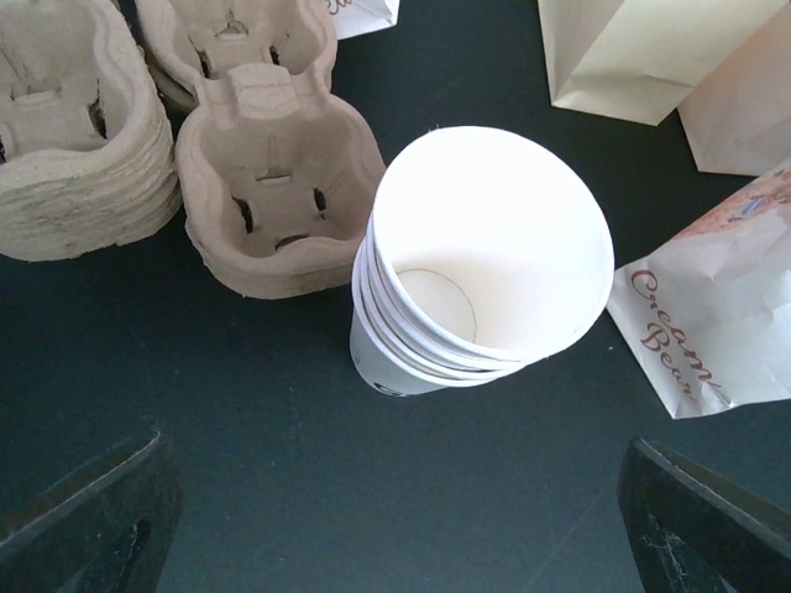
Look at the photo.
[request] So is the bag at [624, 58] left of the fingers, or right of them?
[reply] right
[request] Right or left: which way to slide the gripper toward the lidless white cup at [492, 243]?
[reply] right
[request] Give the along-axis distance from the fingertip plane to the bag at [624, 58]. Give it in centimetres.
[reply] about 35.0 cm
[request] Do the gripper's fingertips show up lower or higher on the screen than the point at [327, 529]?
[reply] higher
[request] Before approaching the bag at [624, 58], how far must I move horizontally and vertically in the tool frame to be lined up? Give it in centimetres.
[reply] 17.2 cm to the right / 8.0 cm up
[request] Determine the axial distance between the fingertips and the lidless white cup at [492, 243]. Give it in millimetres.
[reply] about 145 mm
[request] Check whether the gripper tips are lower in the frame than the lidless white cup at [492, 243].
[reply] yes
